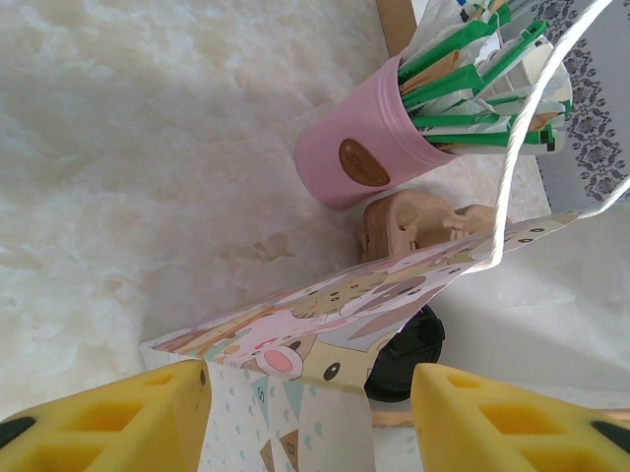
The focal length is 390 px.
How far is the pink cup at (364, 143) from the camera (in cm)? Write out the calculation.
True span ≈ 9.3 cm
Edge pixels: (341, 103), (390, 188)
Span in pixels = √((390 − 341)² + (188 − 103)²) = 98 px
Depth = focal length × true span ÷ span in pixels = 390 × 9.3 ÷ 98 = 37.0 cm
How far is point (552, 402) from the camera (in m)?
0.07
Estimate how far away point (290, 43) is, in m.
0.46
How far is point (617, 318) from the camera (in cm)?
22.3
